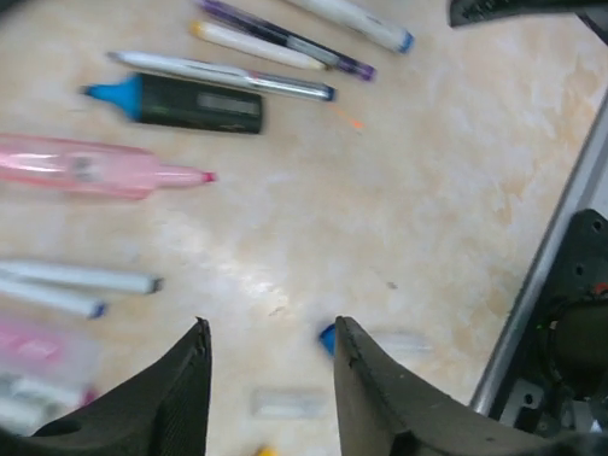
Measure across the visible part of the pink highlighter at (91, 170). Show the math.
True size ≈ 2.6 cm
Endpoints: (90, 195), (94, 144)
Size in pixels = √((94 − 90)² + (195 − 144)²) = 51 px
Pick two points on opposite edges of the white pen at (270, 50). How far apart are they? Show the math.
True size ≈ 8.5 cm
Endpoints: (190, 26), (325, 67)
Size in pixels = √((325 − 190)² + (67 − 26)²) = 141 px
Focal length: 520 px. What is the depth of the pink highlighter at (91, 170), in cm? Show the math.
Distance = focal length × true size ÷ size in pixels = 520 × 2.6 ÷ 51 = 26.5 cm
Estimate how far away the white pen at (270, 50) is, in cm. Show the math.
Distance = focal length × true size ÷ size in pixels = 520 × 8.5 ÷ 141 = 31.3 cm
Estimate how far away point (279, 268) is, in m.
0.303
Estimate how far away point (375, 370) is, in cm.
10.3
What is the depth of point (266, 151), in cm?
31.0
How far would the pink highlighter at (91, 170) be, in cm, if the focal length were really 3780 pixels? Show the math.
Distance = focal length × true size ÷ size in pixels = 3780 × 2.6 ÷ 51 = 192.7 cm
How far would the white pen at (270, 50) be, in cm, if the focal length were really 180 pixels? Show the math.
Distance = focal length × true size ÷ size in pixels = 180 × 8.5 ÷ 141 = 10.9 cm
